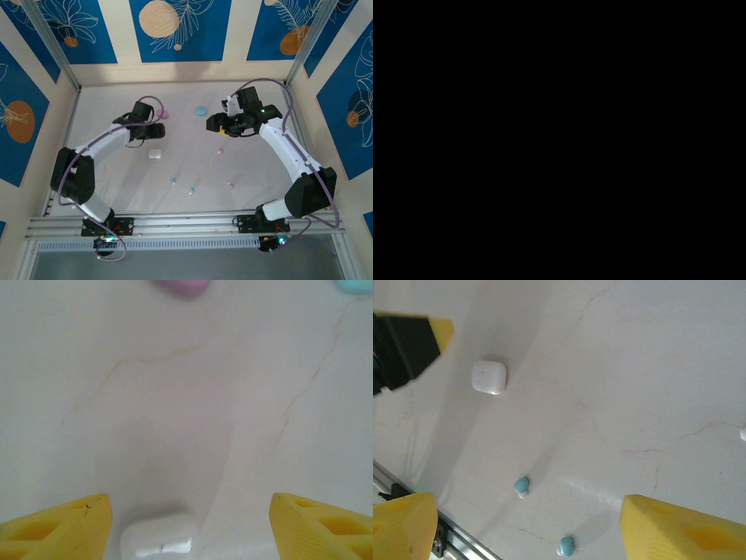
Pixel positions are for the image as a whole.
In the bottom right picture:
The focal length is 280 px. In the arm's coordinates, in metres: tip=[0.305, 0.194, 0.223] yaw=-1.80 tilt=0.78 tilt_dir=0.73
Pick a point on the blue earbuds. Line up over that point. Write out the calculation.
Blue earbuds: at (522, 484)
Spot straight below the gripper: (670, 434)
Error right in the image ≈ -0.173 m
Error up in the image ≈ -0.082 m
Image right, in the arm's axes = (cos(yaw), sin(yaw)) = (cos(-1.80), sin(-1.80)) = (-0.227, -0.974)
Image up, in the arm's axes = (-sin(yaw), cos(yaw)) = (0.974, -0.227)
Move = error right × image right + error up × image up = -0.173 × (-0.227, -0.974) + (-0.082) × (0.974, -0.227) = (-0.041, 0.187) m
Target = tip + move = (0.305, 0.194) + (-0.041, 0.187) = (0.264, 0.381) m
Length of the move = √((-0.041)² + 0.187²) = 0.191 m
Lined up already (within 0.02 m)? 0.191 ≥ 0.02, so no
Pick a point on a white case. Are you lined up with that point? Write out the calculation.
White case: at (489, 376)
Spot straight below the gripper: (670, 434)
Error right in the image ≈ -0.220 m
Error up in the image ≈ 0.060 m
Image right, in the arm's axes = (cos(yaw), sin(yaw)) = (cos(-1.80), sin(-1.80)) = (-0.227, -0.974)
Image up, in the arm's axes = (-sin(yaw), cos(yaw)) = (0.974, -0.227)
Move = error right × image right + error up × image up = -0.220 × (-0.227, -0.974) + 0.060 × (0.974, -0.227) = (0.108, 0.201) m
Target = tip + move = (0.305, 0.194) + (0.108, 0.201) = (0.413, 0.395) m
Length of the move = √(0.108² + 0.201²) = 0.228 m
Lined up (within 0.02 m)? 0.228 ≥ 0.02, so no
